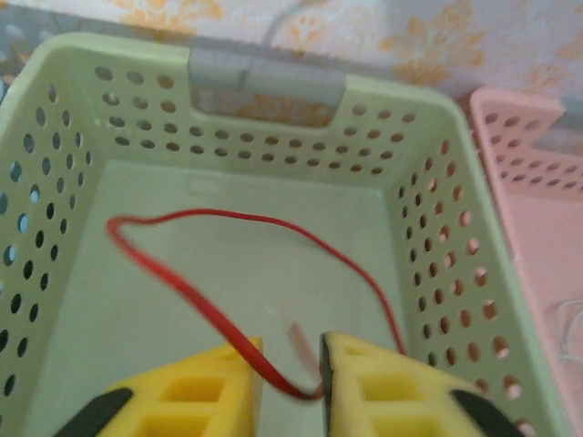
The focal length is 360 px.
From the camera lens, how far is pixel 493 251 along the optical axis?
155 millimetres

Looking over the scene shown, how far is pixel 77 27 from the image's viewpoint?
177 mm

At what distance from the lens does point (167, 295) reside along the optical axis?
0.194m

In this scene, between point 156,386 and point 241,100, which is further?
point 241,100

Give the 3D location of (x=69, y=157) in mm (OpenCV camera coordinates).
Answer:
(-111, -32, 182)

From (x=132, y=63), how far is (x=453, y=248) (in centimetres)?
18.2

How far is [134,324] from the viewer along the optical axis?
7.24 inches

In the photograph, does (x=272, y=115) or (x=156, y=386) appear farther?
(x=272, y=115)

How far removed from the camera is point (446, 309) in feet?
0.589

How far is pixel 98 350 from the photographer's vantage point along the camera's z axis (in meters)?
0.175

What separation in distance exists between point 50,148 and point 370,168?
17.9 cm

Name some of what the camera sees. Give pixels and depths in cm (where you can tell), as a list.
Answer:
- green basket (429, 228): 20.1 cm
- red cable (226, 214)

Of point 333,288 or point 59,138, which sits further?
point 333,288

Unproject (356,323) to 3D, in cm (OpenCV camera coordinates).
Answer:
(4.0, 6.0, 20.7)

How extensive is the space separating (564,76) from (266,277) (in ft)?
0.680

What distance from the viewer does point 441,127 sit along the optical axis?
0.196 m

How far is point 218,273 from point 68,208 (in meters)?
0.085

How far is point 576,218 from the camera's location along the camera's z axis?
282 millimetres
